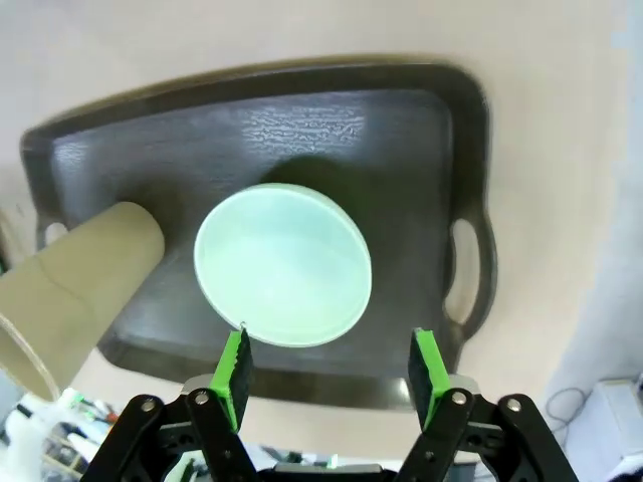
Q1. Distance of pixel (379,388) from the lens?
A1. 12.8 inches, roughly.

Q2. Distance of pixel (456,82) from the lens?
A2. 7.2 inches, roughly.

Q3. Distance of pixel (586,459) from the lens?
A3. 51.7 inches, roughly.

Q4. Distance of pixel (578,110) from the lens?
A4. 7.4 inches, roughly.

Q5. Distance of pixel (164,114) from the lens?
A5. 9.4 inches, roughly.

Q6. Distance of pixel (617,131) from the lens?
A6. 7.3 inches, roughly.

